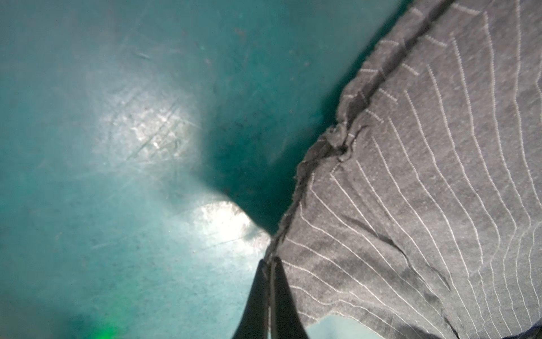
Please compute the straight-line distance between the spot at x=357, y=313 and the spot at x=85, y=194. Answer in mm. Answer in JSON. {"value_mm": 203}
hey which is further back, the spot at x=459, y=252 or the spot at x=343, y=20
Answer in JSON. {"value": "spot at x=459, y=252"}
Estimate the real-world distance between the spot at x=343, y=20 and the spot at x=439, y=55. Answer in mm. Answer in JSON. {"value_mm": 45}
